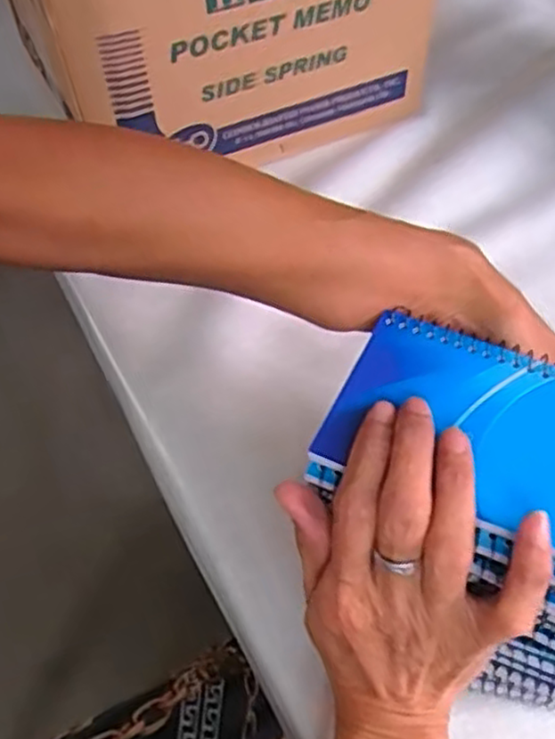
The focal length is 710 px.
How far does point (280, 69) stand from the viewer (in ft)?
1.85

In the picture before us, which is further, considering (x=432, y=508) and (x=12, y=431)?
(x=12, y=431)

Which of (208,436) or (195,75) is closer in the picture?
(208,436)

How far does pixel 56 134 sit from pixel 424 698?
264 mm

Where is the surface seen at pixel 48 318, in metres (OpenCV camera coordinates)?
(-0.410, -0.092, 1.332)

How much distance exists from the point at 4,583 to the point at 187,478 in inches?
44.47

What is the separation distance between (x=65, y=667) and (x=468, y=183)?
1.20 meters

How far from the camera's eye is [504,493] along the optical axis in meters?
0.26

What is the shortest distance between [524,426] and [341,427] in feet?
0.24

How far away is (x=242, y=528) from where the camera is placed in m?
0.41

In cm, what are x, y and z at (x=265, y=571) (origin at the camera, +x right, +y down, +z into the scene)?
(-0.5, 11.4, 40.4)

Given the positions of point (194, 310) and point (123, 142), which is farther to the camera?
point (194, 310)

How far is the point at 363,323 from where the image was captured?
321 millimetres

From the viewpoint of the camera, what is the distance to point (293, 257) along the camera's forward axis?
0.30 meters

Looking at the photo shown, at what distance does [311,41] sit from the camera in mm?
558

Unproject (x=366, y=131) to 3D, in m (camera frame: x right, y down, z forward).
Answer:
(0.084, -0.220, 0.657)

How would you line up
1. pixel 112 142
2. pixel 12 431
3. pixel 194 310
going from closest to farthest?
pixel 112 142 → pixel 194 310 → pixel 12 431

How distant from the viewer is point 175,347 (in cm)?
50.8

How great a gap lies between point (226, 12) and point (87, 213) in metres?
0.31

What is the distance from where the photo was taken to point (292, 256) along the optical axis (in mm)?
299

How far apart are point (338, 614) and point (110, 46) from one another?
0.41 m

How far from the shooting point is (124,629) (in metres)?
1.40

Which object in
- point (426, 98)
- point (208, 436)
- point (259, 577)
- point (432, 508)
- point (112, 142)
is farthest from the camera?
point (426, 98)
